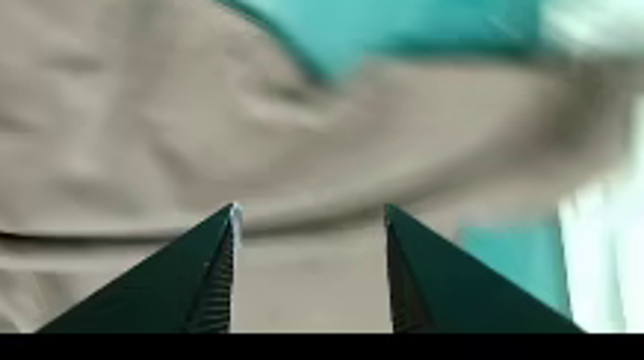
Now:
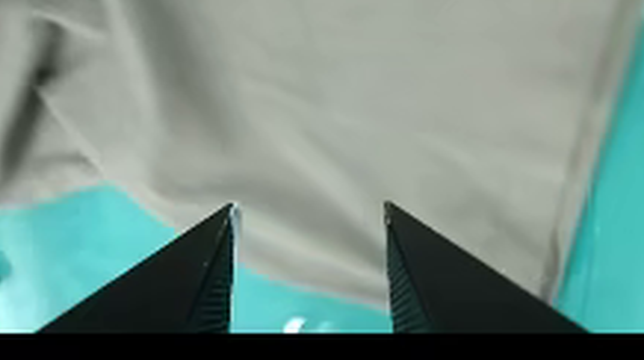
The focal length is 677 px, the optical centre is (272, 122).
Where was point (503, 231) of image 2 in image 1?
out of view
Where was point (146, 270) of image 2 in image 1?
on the gripper
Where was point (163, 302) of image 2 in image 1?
on the gripper
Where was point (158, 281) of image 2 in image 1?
on the gripper
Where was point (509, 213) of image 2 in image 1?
out of view
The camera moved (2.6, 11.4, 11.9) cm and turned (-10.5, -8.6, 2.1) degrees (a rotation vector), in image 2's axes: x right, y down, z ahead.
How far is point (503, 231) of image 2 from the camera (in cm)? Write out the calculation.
In image 1: out of view, so can't triangulate
Estimated depth ≈ 31.0 cm
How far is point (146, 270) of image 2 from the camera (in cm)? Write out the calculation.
In image 1: it moves with the camera, so can't triangulate
Estimated depth ≈ 12.7 cm
